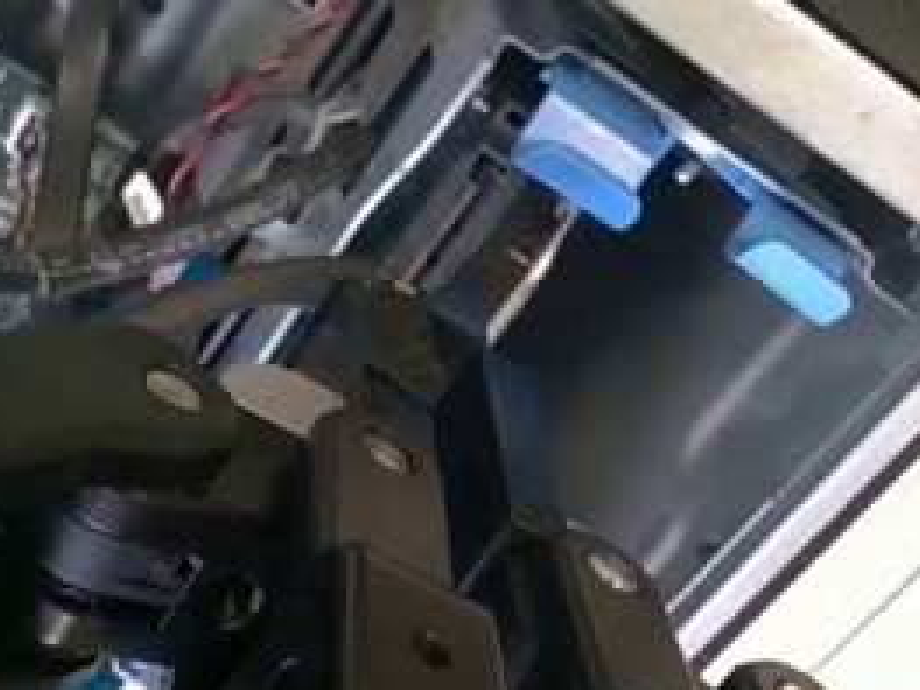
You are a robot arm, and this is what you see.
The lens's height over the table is 31.4 cm.
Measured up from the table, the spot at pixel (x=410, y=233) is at 14.7 cm.
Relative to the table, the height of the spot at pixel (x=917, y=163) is 16.7 cm.
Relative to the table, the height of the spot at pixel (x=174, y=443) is 22.2 cm.
